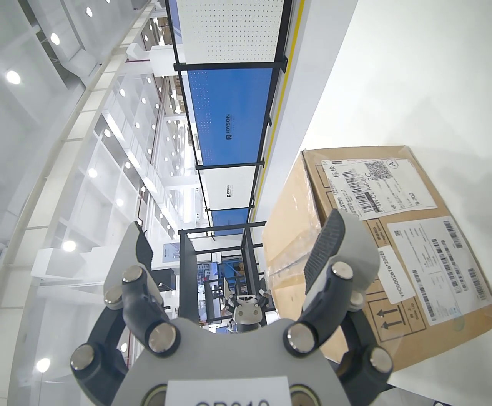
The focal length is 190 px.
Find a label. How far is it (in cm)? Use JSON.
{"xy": [395, 282], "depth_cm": 17.2}
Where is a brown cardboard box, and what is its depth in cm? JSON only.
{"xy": [306, 200], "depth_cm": 23.9}
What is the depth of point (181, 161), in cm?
613.8
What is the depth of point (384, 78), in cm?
26.5
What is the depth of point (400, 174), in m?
0.236
